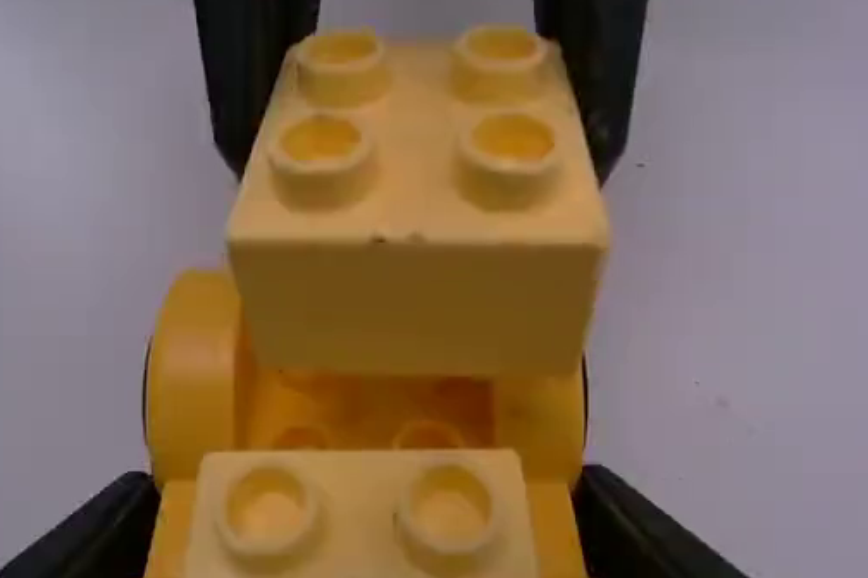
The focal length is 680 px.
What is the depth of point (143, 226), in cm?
15.1
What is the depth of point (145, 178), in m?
0.16
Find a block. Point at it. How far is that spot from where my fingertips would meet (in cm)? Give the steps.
Where the fingertips would meet: pixel (368, 508), depth ≈ 9.5 cm
Block: pixel (421, 231), depth ≈ 5.9 cm
Forward = object depth - fingertip depth = 5.9 - 9.5 = -3.6 cm
Right of the fingertips ≈ 0.4 cm
Down from the fingertips ≈ -3.7 cm
Distance = √(forward² + right² + down²) = √((-3.6)² + 0.4² + (-3.7)²) = 5.2 cm
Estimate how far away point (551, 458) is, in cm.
8.3
